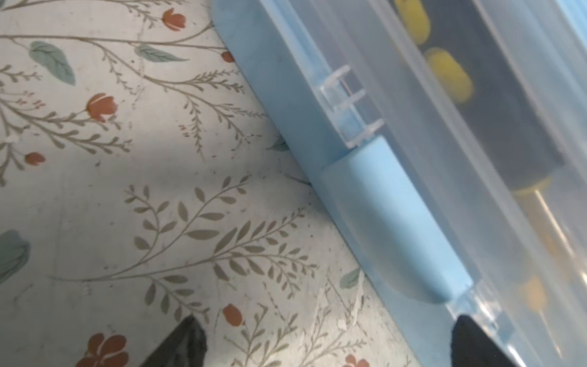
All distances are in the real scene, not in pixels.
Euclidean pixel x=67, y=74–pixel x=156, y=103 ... 1.5 in.
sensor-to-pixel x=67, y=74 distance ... 6.2 in.
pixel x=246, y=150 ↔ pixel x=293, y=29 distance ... 3.4 in.
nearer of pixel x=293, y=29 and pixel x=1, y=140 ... Pixel x=293, y=29.
